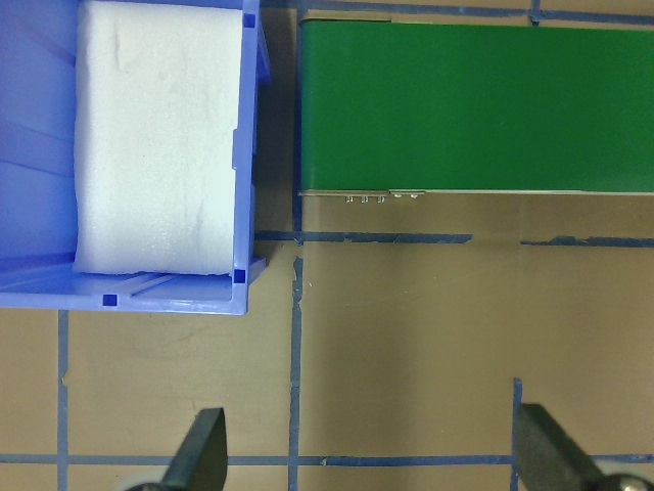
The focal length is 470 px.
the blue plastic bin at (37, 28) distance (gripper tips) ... 0.418 m
